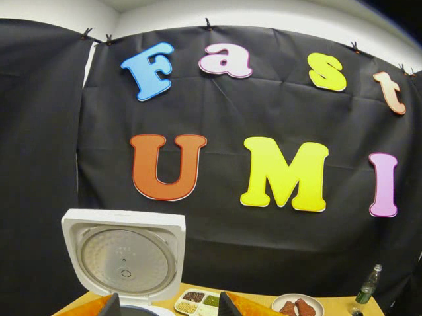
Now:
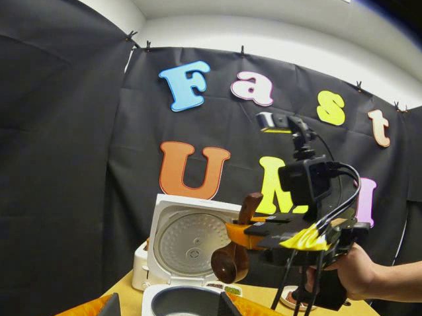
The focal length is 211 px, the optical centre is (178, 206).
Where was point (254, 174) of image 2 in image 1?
[240, 159]
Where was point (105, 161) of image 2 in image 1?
[75, 165]
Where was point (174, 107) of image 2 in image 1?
[140, 97]
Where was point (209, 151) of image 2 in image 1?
[182, 139]
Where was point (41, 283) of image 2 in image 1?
[30, 290]
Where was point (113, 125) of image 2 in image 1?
[81, 126]
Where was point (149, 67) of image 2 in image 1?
[112, 60]
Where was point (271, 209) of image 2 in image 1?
[264, 200]
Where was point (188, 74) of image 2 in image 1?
[150, 59]
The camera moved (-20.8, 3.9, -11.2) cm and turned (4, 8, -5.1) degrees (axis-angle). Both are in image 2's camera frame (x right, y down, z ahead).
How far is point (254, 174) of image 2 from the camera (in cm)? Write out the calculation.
Same point in image 1: (240, 159)
Lens distortion: too large to triangulate
Depth ~ 89.1 cm
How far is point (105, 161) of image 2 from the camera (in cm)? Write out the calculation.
Same point in image 1: (75, 165)
Lens distortion: too large to triangulate
Depth ~ 89.2 cm
